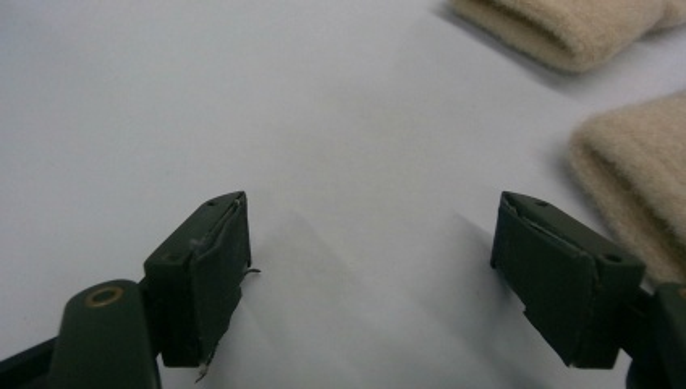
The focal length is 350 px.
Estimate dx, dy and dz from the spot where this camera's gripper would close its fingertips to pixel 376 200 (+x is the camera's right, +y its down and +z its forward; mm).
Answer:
(2, -5, 6)

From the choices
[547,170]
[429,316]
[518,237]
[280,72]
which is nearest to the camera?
[518,237]

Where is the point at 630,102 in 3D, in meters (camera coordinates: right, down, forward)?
(0.114, -0.036, 0.138)

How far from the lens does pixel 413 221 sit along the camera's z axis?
0.376ft

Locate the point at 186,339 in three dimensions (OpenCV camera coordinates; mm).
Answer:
(-29, 27, 64)

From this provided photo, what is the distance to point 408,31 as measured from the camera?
0.160 meters

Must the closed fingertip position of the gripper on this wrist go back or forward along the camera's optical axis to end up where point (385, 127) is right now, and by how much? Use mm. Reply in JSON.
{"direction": "forward", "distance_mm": 21}

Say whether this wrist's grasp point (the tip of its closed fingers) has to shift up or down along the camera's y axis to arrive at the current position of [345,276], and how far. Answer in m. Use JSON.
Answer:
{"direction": "down", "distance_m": 0.018}

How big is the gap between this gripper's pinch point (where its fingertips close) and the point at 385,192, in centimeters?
1.2

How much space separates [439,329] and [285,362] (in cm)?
4.3

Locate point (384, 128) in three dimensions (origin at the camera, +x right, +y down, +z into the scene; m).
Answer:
(0.016, -0.024, 0.132)

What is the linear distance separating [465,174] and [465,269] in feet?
0.113

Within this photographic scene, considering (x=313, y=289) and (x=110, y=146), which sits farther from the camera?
(x=110, y=146)

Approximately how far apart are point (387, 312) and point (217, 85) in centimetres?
11.1

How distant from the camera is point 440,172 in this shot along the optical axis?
0.404 feet

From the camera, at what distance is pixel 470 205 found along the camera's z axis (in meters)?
0.117

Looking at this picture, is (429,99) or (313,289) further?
(429,99)

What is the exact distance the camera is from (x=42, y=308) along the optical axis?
102mm

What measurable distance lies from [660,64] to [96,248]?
0.229 m

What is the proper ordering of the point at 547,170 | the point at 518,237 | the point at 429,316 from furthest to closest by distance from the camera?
the point at 547,170
the point at 429,316
the point at 518,237

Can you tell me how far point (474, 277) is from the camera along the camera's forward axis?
0.346 feet

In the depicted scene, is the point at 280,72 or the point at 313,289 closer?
the point at 313,289

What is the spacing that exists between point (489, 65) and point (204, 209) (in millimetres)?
130

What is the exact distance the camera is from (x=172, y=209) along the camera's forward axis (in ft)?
0.386

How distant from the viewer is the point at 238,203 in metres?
0.085

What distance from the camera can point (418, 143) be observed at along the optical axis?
12.9 cm

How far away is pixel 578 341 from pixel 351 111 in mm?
102
